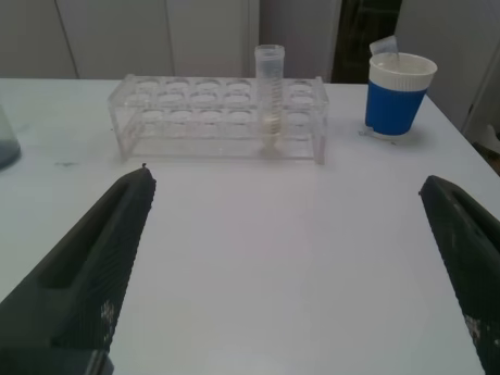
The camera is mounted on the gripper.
the cup located at (402,71) physical width (cm) ... 6.4
the cup located at (402,71) end-to-end length (cm) ... 10.1
